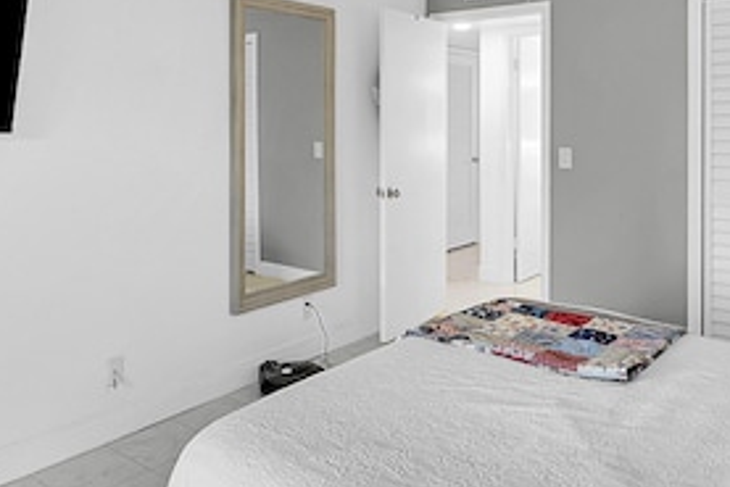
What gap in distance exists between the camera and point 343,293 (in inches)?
168

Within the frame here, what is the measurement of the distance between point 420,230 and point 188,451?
285 cm

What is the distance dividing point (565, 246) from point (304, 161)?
60.5 inches

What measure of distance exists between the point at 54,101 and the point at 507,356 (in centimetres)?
191

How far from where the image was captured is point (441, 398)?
2.02 m

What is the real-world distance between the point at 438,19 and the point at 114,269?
253 centimetres

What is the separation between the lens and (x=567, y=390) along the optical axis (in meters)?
2.07

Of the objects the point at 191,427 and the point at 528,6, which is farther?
the point at 528,6

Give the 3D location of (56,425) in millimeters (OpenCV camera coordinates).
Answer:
(-1192, 677, 3006)

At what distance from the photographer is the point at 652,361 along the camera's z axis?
226 centimetres

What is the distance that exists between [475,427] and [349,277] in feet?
8.12

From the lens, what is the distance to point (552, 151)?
13.6 ft

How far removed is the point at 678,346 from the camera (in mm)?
2429

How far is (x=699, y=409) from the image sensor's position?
1.96 metres

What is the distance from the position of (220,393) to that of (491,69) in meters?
3.44

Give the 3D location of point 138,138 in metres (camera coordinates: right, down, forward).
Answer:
(-0.96, -0.46, 3.10)

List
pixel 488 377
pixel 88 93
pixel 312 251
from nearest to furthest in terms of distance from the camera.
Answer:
pixel 488 377
pixel 88 93
pixel 312 251

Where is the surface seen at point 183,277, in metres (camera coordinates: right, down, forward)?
(-0.82, 0.13, 3.40)

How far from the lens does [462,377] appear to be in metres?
2.16

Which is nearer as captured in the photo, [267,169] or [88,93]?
[88,93]

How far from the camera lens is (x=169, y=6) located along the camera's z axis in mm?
3118

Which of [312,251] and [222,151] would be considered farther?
[312,251]

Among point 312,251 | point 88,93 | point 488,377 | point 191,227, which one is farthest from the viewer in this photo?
point 312,251
